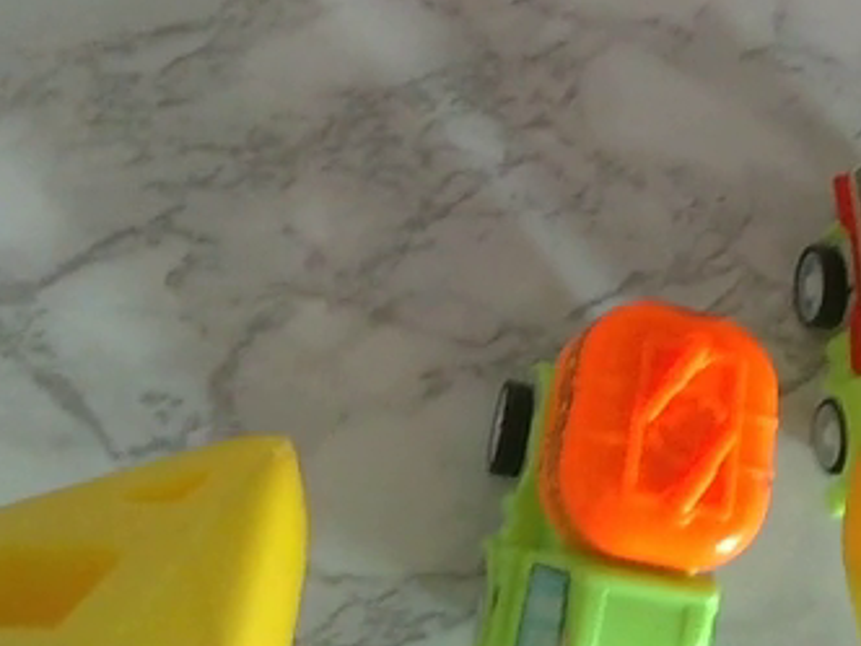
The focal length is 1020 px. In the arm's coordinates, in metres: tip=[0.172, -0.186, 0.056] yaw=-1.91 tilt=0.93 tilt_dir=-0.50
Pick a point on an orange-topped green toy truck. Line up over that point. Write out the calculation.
Orange-topped green toy truck: pixel (636, 442)
Going straight down, the gripper lands at: (535, 513)
Error right in the picture ~ 0.009 m
Error up in the picture ~ 0.007 m
Picture right, in the arm's axes = (cos(yaw), sin(yaw)) = (cos(-1.91), sin(-1.91)) = (-0.333, -0.943)
Picture up, in the arm's axes = (-sin(yaw), cos(yaw)) = (0.943, -0.333)
Move = error right * picture right + error up * picture up = 0.009 * (-0.333, -0.943) + 0.007 * (0.943, -0.333) = (0.004, -0.011) m
New position = tip + move = (0.172, -0.186) + (0.004, -0.011) = (0.176, -0.197) m
Distance to move = sqrt(0.004**2 + (-0.011)**2) = 0.012 m
Lined up already (within 0.02 m)? 0.012 < 0.02, so yes
